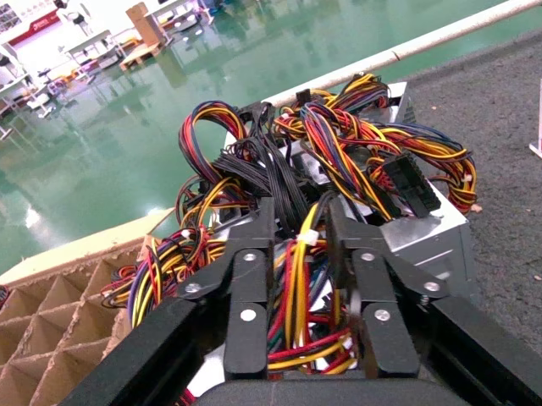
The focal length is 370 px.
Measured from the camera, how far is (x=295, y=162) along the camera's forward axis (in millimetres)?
399

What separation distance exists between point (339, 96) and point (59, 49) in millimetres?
8809

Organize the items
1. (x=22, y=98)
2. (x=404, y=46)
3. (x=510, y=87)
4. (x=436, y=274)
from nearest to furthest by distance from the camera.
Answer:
(x=436, y=274)
(x=510, y=87)
(x=404, y=46)
(x=22, y=98)

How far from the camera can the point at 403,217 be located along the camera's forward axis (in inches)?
11.57

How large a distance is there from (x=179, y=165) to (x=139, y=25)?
5.115m

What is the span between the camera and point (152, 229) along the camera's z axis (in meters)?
0.627

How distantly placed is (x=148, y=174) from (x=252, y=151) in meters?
2.886

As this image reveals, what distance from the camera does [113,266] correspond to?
0.613 m

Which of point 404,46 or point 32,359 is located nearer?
point 32,359

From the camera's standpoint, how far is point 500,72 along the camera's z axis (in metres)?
0.642

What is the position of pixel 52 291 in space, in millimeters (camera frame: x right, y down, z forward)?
(-356, 145, 604)

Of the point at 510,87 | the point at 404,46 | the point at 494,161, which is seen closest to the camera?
the point at 494,161

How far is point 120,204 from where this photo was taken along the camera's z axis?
2868 mm

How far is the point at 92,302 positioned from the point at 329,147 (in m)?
0.447

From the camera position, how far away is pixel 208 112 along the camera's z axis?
1.216 feet

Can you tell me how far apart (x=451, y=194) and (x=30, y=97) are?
8.939 metres

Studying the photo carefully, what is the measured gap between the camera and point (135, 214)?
8.697ft

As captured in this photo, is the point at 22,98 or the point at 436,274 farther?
the point at 22,98

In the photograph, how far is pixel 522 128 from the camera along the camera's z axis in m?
0.519

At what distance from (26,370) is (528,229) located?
2.173 ft

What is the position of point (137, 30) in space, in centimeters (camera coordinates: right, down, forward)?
(-245.1, -318.7, 683.2)

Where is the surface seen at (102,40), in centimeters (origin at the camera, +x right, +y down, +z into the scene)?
(-332.8, -323.0, 735.9)

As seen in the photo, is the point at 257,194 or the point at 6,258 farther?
the point at 6,258
